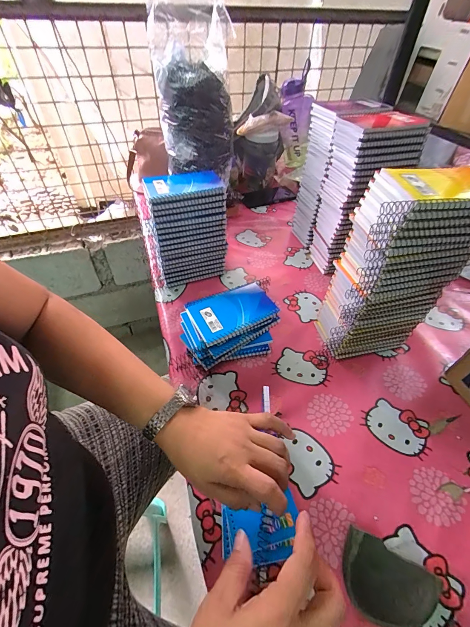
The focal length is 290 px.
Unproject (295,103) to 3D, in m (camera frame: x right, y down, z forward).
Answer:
(0.194, -0.674, 0.937)

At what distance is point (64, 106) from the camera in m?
0.782

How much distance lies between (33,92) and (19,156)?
17.6 centimetres

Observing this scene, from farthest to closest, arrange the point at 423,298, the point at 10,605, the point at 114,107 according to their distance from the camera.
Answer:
the point at 114,107 > the point at 423,298 > the point at 10,605

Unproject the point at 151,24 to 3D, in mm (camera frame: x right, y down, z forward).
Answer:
(-163, -562, 567)

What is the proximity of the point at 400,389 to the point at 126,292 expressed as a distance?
3.596 feet

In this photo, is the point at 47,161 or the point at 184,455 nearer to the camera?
the point at 184,455

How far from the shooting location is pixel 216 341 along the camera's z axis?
0.438 m

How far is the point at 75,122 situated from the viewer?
2.702 ft

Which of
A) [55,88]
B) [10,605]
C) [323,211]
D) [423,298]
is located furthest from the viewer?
[55,88]

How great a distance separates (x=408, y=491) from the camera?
0.371 meters

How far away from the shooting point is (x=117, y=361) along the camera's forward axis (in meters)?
0.332

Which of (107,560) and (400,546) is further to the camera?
(400,546)

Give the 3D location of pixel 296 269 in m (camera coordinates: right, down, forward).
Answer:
(0.140, -0.099, 0.664)

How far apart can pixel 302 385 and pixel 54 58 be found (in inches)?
49.18

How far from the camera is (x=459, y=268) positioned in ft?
1.287

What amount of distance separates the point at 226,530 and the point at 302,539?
14.5cm

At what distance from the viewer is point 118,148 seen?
0.901 meters

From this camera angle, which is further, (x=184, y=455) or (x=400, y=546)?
(x=400, y=546)

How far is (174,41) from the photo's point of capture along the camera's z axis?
23.20 inches

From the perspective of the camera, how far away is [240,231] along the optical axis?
29.91 inches

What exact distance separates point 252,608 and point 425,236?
1.240 feet

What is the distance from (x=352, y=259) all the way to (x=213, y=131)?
1.526 ft
